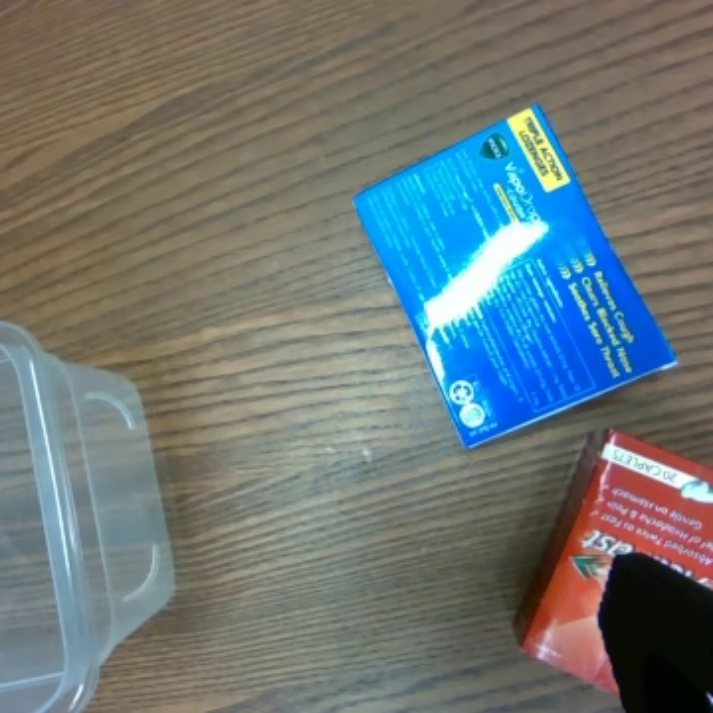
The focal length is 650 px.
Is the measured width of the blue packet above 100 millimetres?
no
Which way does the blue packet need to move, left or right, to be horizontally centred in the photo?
left
